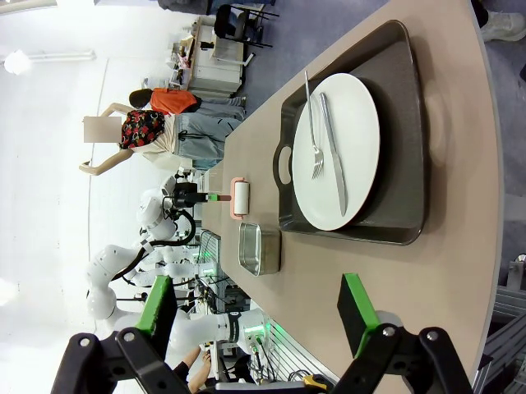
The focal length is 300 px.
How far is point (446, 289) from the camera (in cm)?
27.3
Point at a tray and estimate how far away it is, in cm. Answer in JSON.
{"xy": [391, 217], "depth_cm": 36.4}
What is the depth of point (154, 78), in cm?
492.4
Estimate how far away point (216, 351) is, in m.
2.211
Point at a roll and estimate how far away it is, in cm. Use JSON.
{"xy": [242, 188], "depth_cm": 93.9}
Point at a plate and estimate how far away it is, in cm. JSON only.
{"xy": [349, 100], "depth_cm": 43.4}
